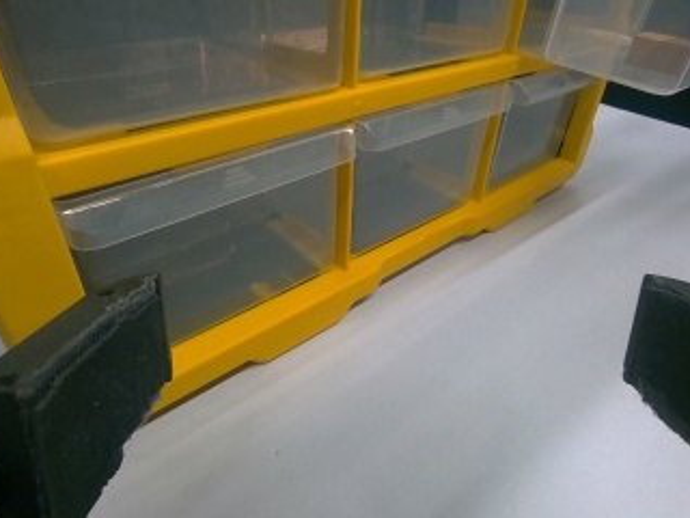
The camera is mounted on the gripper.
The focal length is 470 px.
How far off is point (242,389) from point (542,26)?
1. 18 inches
2. 5 inches
3. 10 inches
4. 3 inches
Answer:
3
Let me know the depth of point (242,389).
1. 9 inches
2. 4 inches
3. 19 inches
Answer:
1
Depth estimate for point (585,329), please.
1. 21 inches
2. 5 inches
3. 10 inches
4. 44 inches
Answer:
3
Give me the range from the camera to point (324,264).
1. 10 inches
2. 18 inches
Answer:
1
Under 6 inches from the camera, point (606,361)?
1. Yes
2. No
Answer:
2
Camera-to-point (20,39) range?
1. 1 inch
2. 9 inches
3. 3 inches
4. 5 inches
Answer:
4
Depth of point (542,26) from the viewer?
1. 10 inches
2. 2 inches
3. 5 inches
4. 3 inches
Answer:
1
Q: distance between point (20,39) and point (324,264)?
1. 6 inches
2. 4 inches
Answer:
1
